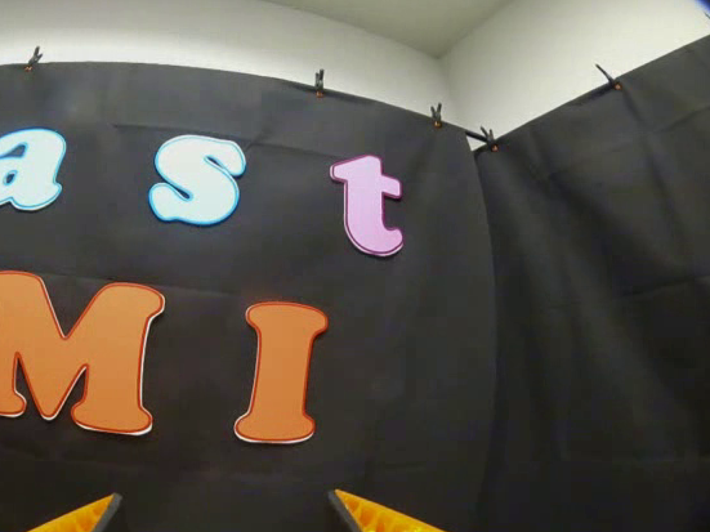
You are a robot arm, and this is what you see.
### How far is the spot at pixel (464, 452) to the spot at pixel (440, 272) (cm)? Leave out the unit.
53

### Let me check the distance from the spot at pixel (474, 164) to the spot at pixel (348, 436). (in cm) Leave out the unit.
103

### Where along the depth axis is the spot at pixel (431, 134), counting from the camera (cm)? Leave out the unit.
128

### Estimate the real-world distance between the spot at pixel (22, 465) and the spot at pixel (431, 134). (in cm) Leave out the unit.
148

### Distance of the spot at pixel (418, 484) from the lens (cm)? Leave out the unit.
89

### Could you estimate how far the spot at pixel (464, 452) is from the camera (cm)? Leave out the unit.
97

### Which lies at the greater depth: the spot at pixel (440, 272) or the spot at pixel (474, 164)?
spot at pixel (474, 164)

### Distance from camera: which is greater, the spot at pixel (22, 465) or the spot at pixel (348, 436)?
spot at pixel (348, 436)

